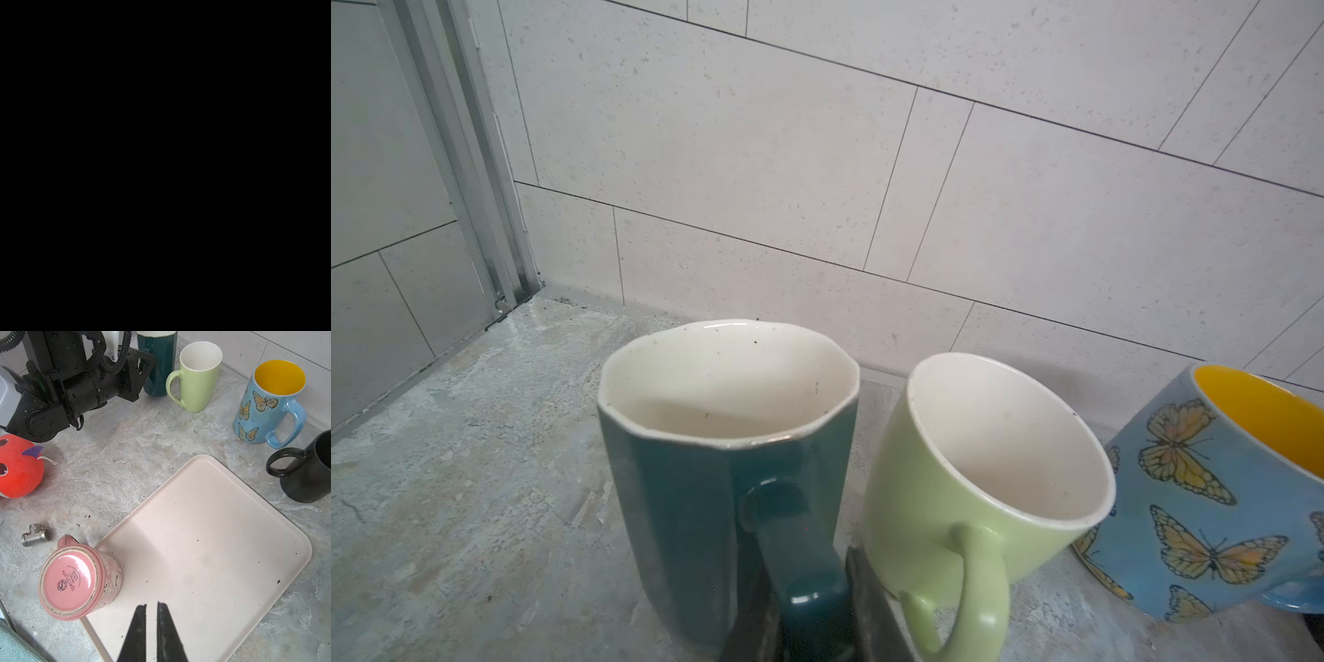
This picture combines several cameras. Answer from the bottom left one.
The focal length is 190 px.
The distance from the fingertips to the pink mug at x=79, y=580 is 16.8 centimeters.
